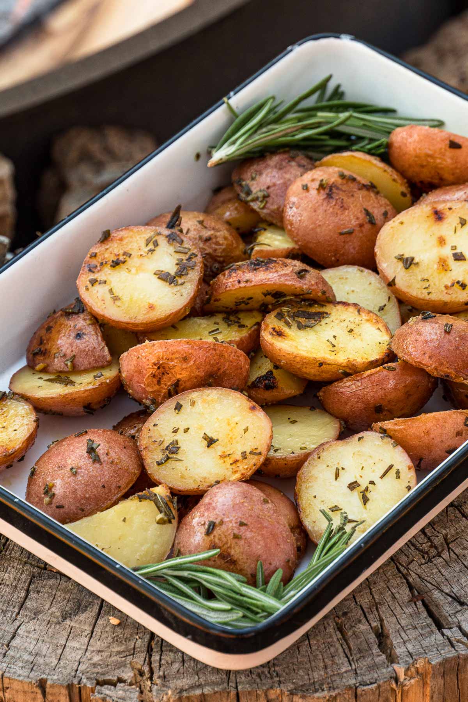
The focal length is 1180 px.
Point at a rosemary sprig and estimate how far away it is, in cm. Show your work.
Position in the image: (309, 125)
Edges: (212, 148), (441, 121)
Span in pixels = √((441 - 212)² + (148 - 121)²) = 231 px
Physical span ≈ 9.9 cm
Distance from the camera = focal length · physical span / span in pixels = 1180 · 9.9 / 231 = 50.6 cm
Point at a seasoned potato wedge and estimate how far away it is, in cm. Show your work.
Position in the image: (205, 439)
Edges: (142, 456), (271, 422)
Span in pixels = √((271 - 142)² + (456 - 422)²) = 133 px
Physical span ≈ 4.5 cm
Distance from the camera = focal length · physical span / span in pixels = 1180 · 4.5 / 133 = 39.9 cm
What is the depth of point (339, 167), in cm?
47.4
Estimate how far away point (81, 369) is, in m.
0.44
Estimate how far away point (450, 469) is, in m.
0.38
